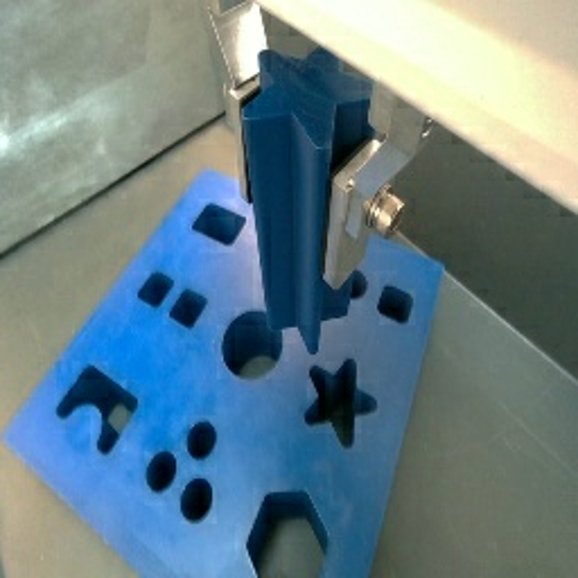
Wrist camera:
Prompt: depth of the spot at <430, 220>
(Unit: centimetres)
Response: 32.7 cm.

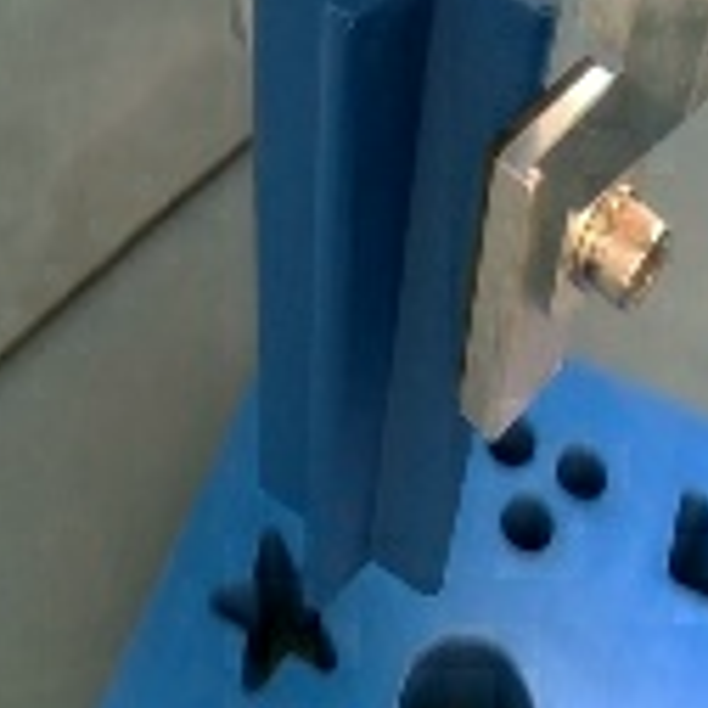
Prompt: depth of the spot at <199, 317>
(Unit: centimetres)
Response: 41.1 cm.

